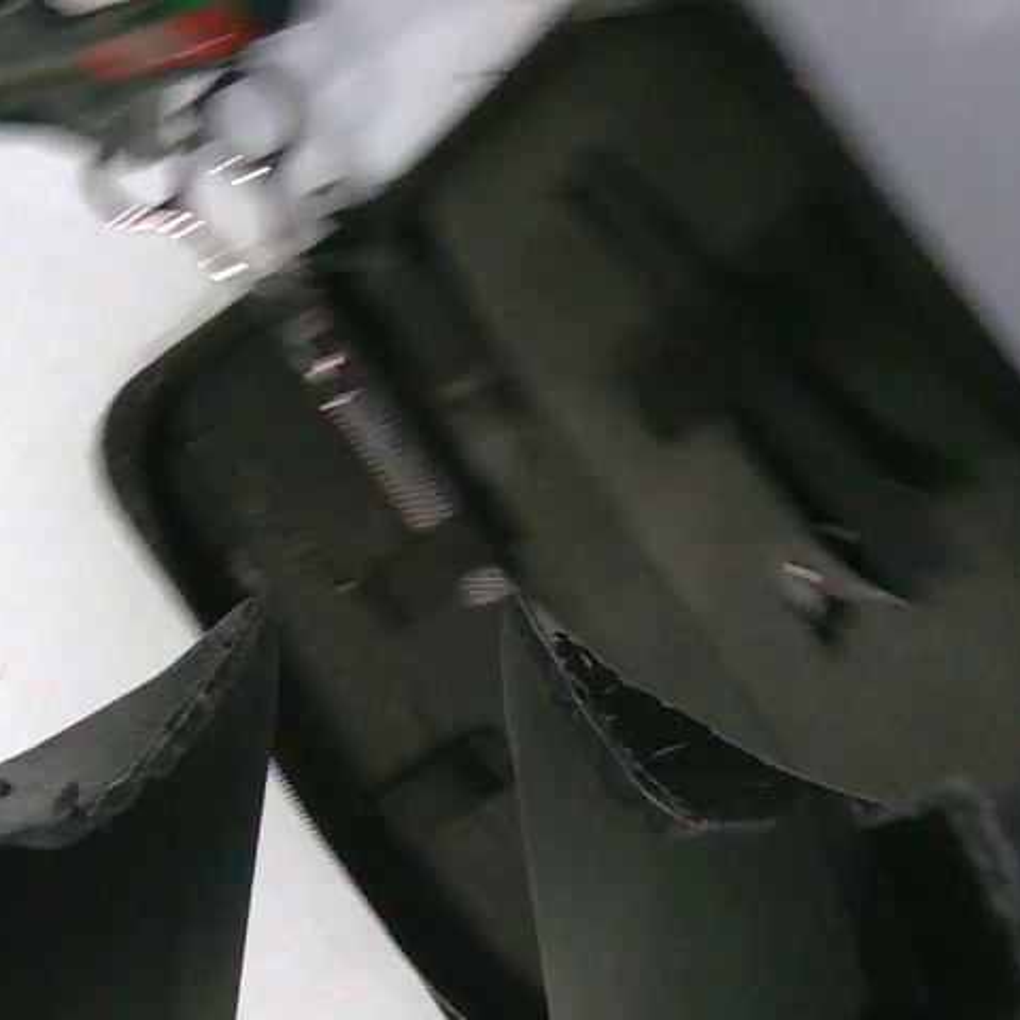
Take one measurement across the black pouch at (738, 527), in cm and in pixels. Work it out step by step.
True size ≈ 20.4 cm
Edge pixels: (329, 840), (989, 336)
Size in pixels = √((989 - 329)² + (840 - 336)²) = 830 px
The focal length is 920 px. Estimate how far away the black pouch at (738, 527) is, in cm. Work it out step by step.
Depth = focal length · true size / size in pixels = 920 · 20.4 / 830 = 22.6 cm
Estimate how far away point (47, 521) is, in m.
0.256
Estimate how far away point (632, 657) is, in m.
0.226
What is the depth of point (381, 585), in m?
0.235
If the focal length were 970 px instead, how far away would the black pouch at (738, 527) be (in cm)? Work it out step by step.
Depth = focal length · true size / size in pixels = 970 · 20.4 / 830 = 23.8 cm
